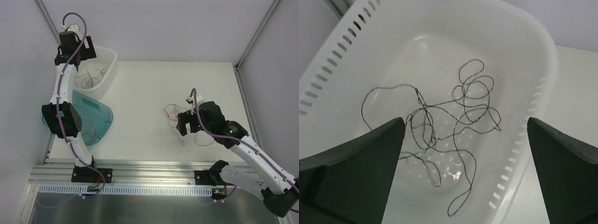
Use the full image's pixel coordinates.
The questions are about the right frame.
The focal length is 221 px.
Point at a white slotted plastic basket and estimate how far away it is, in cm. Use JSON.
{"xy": [536, 42], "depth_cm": 32.1}
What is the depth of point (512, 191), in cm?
26.3
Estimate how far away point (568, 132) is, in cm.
43.6
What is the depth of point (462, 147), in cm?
40.5
